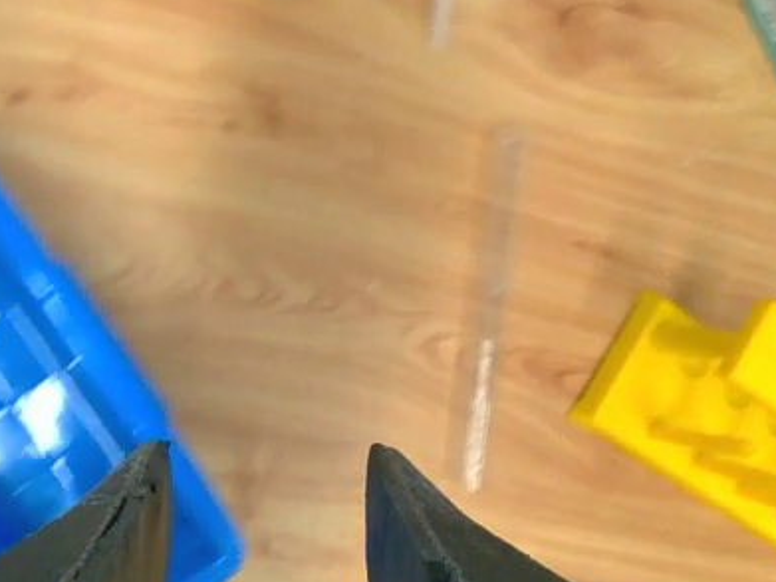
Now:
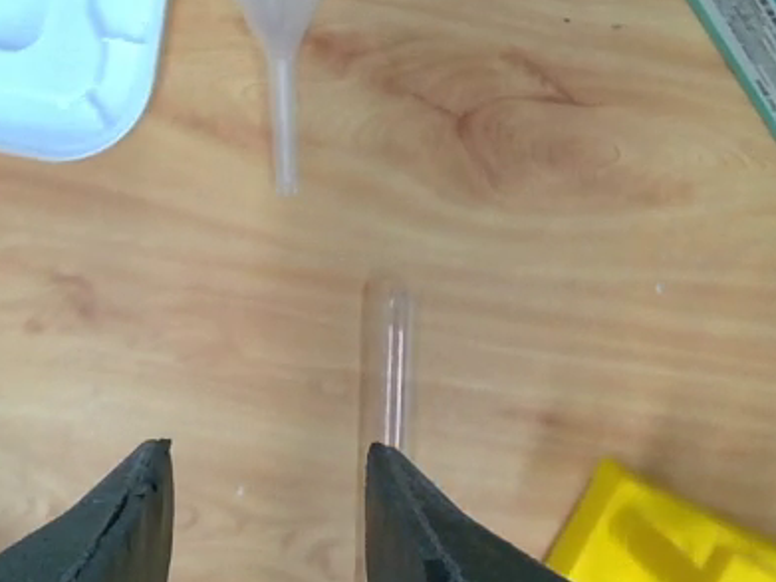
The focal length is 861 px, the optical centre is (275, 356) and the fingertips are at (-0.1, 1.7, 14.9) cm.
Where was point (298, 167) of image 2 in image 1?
[448, 29]
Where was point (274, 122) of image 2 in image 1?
out of view
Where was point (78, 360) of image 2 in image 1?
[261, 159]
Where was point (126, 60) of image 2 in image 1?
out of view
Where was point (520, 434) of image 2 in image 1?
[586, 262]
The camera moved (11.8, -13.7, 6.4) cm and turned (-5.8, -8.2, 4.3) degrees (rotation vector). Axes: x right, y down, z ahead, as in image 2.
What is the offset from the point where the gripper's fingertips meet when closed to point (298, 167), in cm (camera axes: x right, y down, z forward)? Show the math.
Match in image 1: (448, 29)
Lens distortion: small
With the camera's turn undone = (448, 29) rotated by (5.8, 8.2, -4.3) degrees = (561, -109)
Disparity in y = -109 - 167 = -276 px
Pixels from centre = -109 - 356 = -465 px
Depth = (focal length * move down - pixels from centre * move ahead) / disparity = (861 * (-13.7) - (-465) * 6.4) / (-276) = (-11795.7 - (-2976)) / (-276) = -8819.7 / (-276) = 32.0 cm
Right of the camera = (x - centre x) * depth / focal length = (298 - 275) * 32.0 / 861 = 0.9 cm
Down from the camera = (y - centre y) * depth / focal length = (167 - 356) * 32.0 / 861 = -7.0 cm
Offset = (right, down, depth) - fingertips = (0.9, -7.0, 32.0) - (-0.1, 1.7, 14.9) = (1.0, -8.7, 17.1) cm
Is that point where the fingertips would close? no
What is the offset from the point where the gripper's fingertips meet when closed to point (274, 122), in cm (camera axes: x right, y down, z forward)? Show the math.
Match in image 1: out of view, so can't triangulate
Estimated depth: about 31.5 cm
Right of the camera = (x - centre x) * depth / focal length = (274 - 275) * 31.5 / 861 = 0.0 cm
Down from the camera = (y - centre y) * depth / focal length = (122 - 356) * 31.5 / 861 = -8.6 cm
Offset = (right, down, depth) - fingertips = (0.0, -8.6, 31.5) - (-0.1, 1.7, 14.9) = (0.1, -10.3, 16.6) cm
Is that point where the fingertips would close? no
